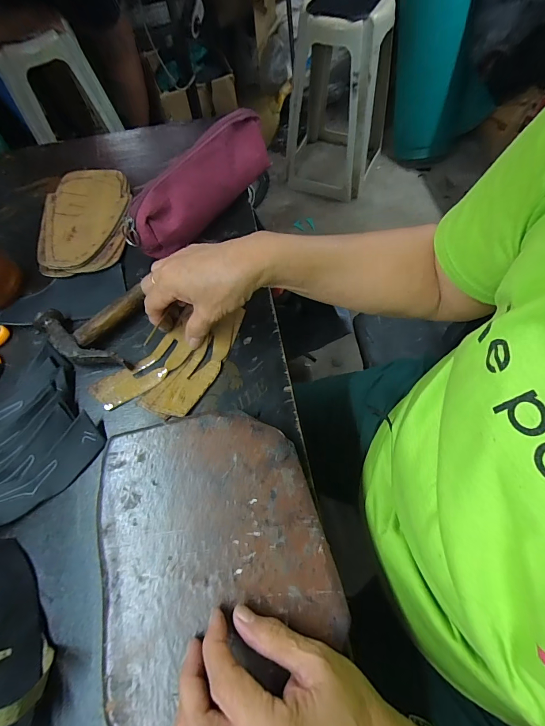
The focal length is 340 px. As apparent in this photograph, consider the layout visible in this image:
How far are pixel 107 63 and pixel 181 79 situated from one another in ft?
1.131

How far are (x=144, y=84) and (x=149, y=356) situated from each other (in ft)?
5.590

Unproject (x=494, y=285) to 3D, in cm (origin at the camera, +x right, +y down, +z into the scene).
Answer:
(16.0, -5.6, 24.5)

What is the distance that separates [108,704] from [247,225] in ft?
1.509

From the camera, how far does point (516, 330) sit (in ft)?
0.602

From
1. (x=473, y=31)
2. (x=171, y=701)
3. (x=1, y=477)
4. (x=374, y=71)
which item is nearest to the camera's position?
(x=171, y=701)

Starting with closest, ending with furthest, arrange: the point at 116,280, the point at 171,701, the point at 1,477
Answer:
1. the point at 171,701
2. the point at 1,477
3. the point at 116,280

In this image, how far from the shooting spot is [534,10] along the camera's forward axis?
112.0cm

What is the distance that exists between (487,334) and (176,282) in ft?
0.775

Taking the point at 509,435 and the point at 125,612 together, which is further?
the point at 125,612

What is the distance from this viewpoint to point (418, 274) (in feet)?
1.033

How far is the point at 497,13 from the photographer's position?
1157mm

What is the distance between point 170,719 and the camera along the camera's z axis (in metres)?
0.225

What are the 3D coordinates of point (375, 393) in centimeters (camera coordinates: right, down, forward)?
(13.6, 4.1, 45.1)

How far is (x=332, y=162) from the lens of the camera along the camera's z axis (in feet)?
4.853

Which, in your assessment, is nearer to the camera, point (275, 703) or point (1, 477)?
point (275, 703)

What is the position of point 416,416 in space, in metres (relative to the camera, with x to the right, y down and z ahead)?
(0.119, 0.044, 0.282)

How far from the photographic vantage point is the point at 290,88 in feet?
5.028

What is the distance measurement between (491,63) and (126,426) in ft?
5.722

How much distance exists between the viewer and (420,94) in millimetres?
1353

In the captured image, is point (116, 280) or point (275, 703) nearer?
point (275, 703)

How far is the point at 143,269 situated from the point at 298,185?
1254mm

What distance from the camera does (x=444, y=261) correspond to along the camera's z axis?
0.288 m
